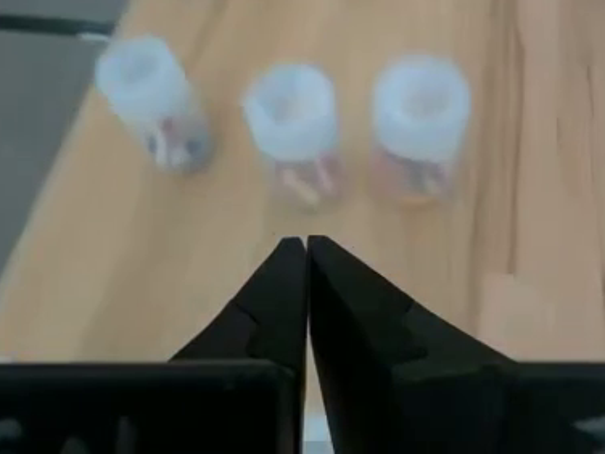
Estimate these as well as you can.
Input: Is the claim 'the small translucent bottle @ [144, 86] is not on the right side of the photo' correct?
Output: Yes
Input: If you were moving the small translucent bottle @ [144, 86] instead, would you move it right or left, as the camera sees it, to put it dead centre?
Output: Right
